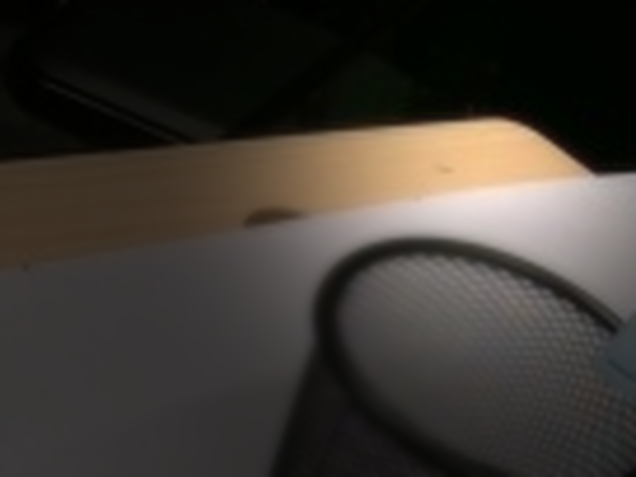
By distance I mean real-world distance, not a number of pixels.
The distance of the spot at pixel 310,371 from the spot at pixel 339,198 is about 12 inches.
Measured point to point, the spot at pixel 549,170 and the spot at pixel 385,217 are 7 inches apart.
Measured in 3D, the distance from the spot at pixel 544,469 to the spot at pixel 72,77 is 32 inches.
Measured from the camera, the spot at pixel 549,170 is 25 inches away.
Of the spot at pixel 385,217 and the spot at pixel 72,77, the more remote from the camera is the spot at pixel 72,77.
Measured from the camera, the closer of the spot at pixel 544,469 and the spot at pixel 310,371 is the spot at pixel 310,371.
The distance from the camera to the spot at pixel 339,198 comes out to 21 inches.
